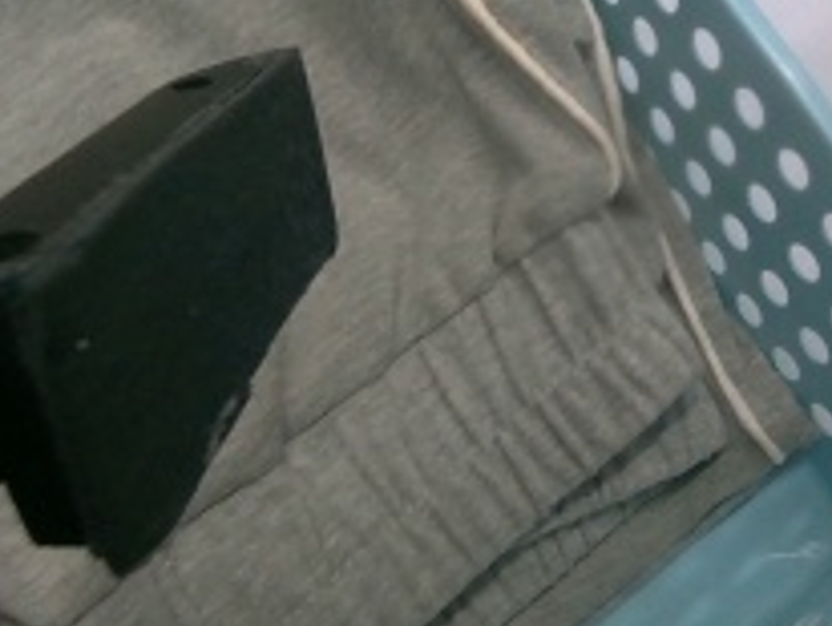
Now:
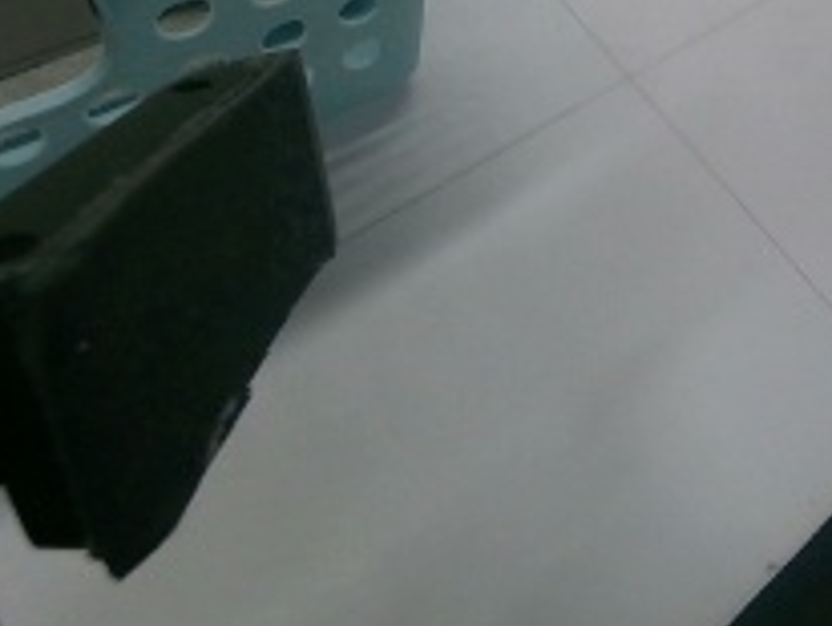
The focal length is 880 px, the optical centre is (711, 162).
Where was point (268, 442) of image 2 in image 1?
out of view
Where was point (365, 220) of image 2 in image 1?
out of view
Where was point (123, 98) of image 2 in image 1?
out of view
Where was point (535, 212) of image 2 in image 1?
out of view
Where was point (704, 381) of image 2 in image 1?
out of view
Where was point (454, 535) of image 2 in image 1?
out of view
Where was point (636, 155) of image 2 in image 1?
out of view
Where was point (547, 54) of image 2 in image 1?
out of view
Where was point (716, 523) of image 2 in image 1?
out of view
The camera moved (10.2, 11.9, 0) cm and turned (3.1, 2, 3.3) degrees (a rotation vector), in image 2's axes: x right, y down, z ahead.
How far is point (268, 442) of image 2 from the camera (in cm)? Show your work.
Same point in image 1: out of view, so can't triangulate
Depth by eye: about 16.0 cm
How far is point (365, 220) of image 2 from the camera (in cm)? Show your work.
Same point in image 1: out of view, so can't triangulate
Depth by eye: about 18.7 cm
